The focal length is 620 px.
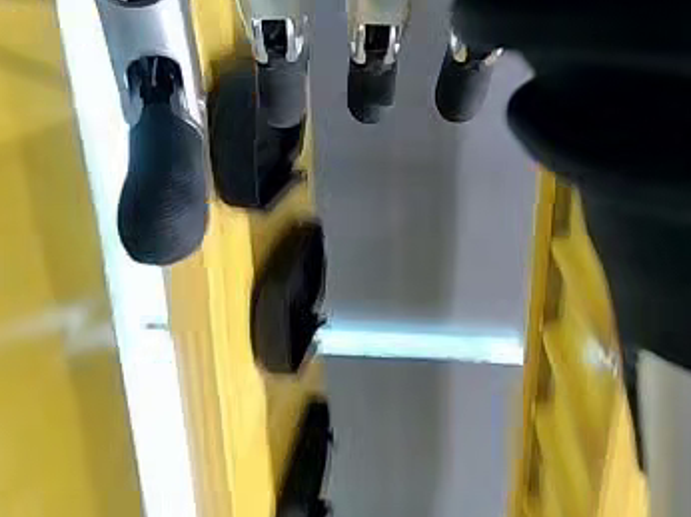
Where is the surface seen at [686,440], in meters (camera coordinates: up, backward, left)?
(-0.018, -0.064, -0.033)

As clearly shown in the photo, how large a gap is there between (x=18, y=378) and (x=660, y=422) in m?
0.877

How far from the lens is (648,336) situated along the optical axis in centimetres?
6.4

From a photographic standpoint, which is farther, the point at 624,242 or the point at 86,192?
the point at 86,192

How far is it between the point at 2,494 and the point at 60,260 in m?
0.311

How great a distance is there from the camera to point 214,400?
0.485m

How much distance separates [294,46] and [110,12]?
0.074m

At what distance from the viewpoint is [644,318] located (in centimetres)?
6.3

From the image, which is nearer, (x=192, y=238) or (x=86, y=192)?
(x=192, y=238)

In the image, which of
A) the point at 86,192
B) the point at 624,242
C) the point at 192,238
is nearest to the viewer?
the point at 624,242

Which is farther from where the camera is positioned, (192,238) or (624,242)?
(192,238)

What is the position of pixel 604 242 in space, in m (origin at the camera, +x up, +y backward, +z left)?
(0.002, -0.065, -0.026)

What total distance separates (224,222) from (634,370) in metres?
0.432

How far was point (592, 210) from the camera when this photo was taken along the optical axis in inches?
2.53

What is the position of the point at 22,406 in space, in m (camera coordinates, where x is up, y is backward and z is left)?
(-0.196, -0.816, 0.429)

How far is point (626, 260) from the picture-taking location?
63 millimetres

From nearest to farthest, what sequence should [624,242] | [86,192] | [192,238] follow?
1. [624,242]
2. [192,238]
3. [86,192]

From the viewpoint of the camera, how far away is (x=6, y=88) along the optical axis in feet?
2.376

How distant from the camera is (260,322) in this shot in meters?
0.572

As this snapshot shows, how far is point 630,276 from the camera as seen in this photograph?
0.063 metres

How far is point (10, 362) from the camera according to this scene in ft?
2.573

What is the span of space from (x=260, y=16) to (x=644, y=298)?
12.6cm
